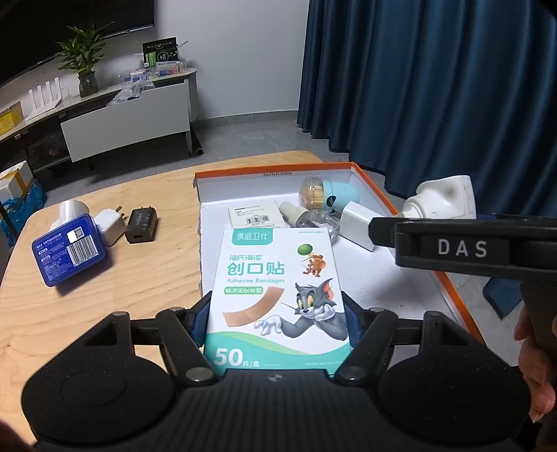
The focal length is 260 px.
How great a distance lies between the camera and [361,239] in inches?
11.49

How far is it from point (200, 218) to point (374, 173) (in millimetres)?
1126

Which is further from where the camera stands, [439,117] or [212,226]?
[439,117]

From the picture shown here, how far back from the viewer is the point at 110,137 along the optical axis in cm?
89.9

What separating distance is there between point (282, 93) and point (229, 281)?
69.25 inches

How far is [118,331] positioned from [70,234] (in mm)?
229

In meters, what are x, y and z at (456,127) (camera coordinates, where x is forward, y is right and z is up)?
(0.686, 0.620, 0.390)

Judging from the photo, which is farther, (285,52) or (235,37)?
(285,52)

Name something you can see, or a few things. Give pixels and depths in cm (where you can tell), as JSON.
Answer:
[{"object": "white charger", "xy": [109, 222], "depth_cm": 27.4}, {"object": "small clear bottle", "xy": [306, 215]}, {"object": "black charger", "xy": [141, 224], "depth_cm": 28.2}, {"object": "wooden table", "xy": [139, 277], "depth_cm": 25.2}, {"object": "white flat carton", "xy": [251, 212], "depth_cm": 29.2}, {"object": "light-blue toothpick holder", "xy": [330, 194], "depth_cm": 30.5}]

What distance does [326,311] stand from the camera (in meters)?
0.12

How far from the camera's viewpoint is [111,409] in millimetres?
40

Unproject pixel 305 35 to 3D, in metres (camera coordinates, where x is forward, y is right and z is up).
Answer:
(1.190, 0.163, 1.218)

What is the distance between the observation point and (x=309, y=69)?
128.4cm

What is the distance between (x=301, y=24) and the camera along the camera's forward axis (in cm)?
123.7

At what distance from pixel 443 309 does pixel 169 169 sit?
1245 millimetres

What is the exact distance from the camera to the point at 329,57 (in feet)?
3.73

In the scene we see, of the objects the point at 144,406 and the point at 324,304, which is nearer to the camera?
the point at 144,406

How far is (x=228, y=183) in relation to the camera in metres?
0.33
